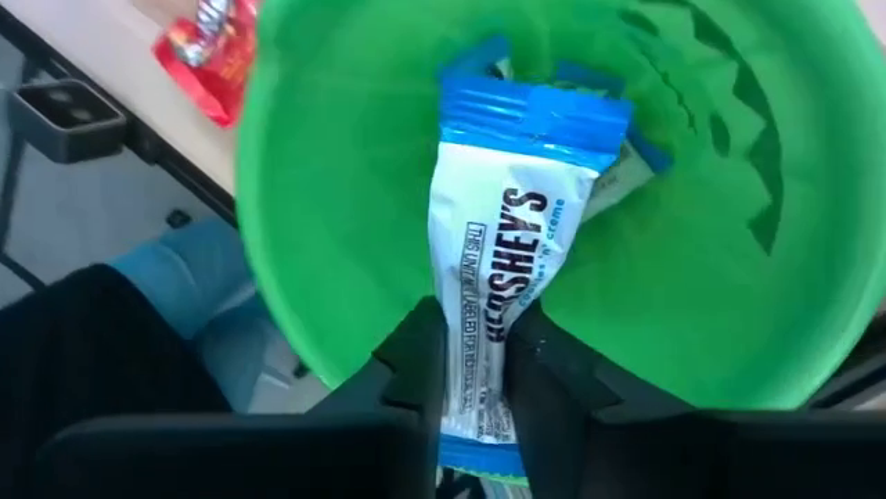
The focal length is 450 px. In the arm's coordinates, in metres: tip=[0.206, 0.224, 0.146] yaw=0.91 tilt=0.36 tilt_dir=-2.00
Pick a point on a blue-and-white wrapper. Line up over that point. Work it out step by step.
Blue-and-white wrapper: at (505, 243)
Spot straight below the gripper: (484, 323)
Gap right in the image ≈ 0.006 m
Gap up in the image ≈ 0.028 m
Image right, in the arm's axes = (cos(yaw), sin(yaw)) = (cos(0.91), sin(0.91)) = (0.614, 0.790)
Image up, in the arm's axes = (-sin(yaw), cos(yaw)) = (-0.790, 0.614)
Move = gap right × image right + gap up × image up = 0.006 × (0.614, 0.790) + 0.028 × (-0.790, 0.614) = (-0.018, 0.022) m
New position = tip + move = (0.206, 0.224) + (-0.018, 0.022) = (0.188, 0.246) m
Distance to move = √((-0.018)² + 0.022²) = 0.028 m
Lined up already (within 0.02 m)? 0.028 ≥ 0.02, so no
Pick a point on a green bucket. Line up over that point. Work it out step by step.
Green bucket: at (692, 208)
Spot straight below the gripper: (484, 323)
Gap right in the image ≈ 0.056 m
Gap up in the image ≈ 0.007 m
Image right, in the arm's axes = (cos(yaw), sin(yaw)) = (cos(0.91), sin(0.91)) = (0.614, 0.790)
Image up, in the arm's axes = (-sin(yaw), cos(yaw)) = (-0.790, 0.614)
Move = gap right × image right + gap up × image up = 0.056 × (0.614, 0.790) + 0.007 × (-0.790, 0.614) = (0.029, 0.049) m
New position = tip + move = (0.206, 0.224) + (0.029, 0.049) = (0.235, 0.273) m
Distance to move = √(0.029² + 0.049²) = 0.057 m
Lined up already (within 0.02 m)? 0.057 ≥ 0.02, so no
